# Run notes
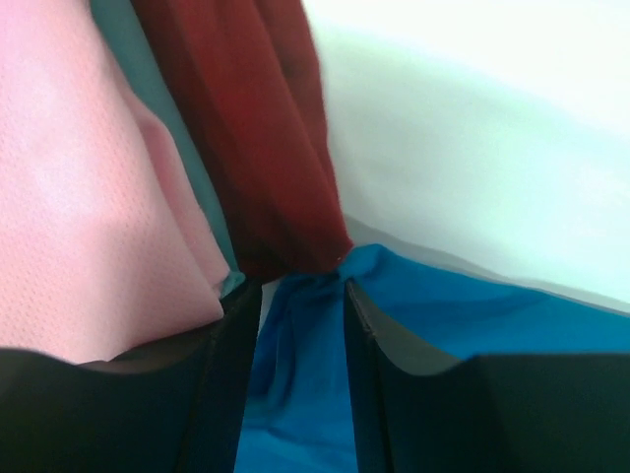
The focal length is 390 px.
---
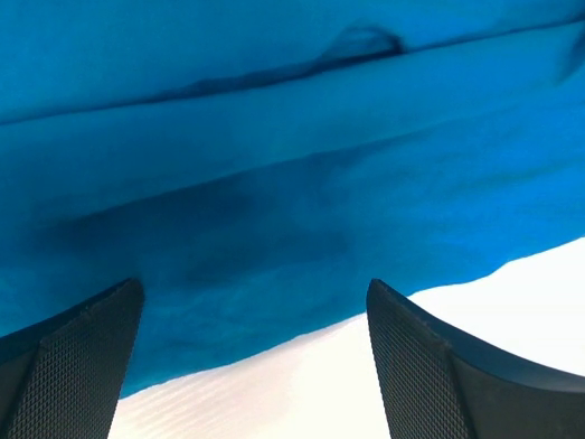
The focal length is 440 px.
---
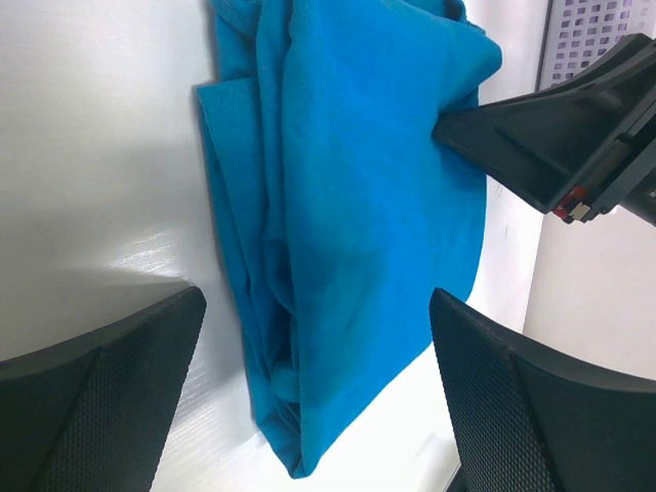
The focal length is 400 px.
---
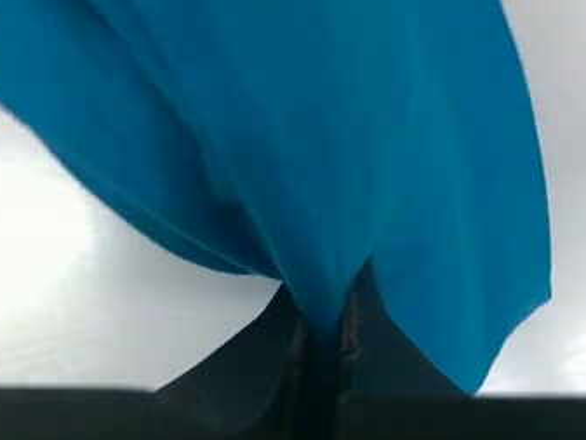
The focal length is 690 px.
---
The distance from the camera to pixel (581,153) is 12.0in.
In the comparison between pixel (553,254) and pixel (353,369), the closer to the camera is pixel (353,369).
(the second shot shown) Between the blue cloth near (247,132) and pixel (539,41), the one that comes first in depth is the blue cloth near (247,132).
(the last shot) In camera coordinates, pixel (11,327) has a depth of 10.4in.
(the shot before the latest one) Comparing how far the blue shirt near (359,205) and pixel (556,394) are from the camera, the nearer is pixel (556,394).
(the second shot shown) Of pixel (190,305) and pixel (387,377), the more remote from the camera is pixel (190,305).
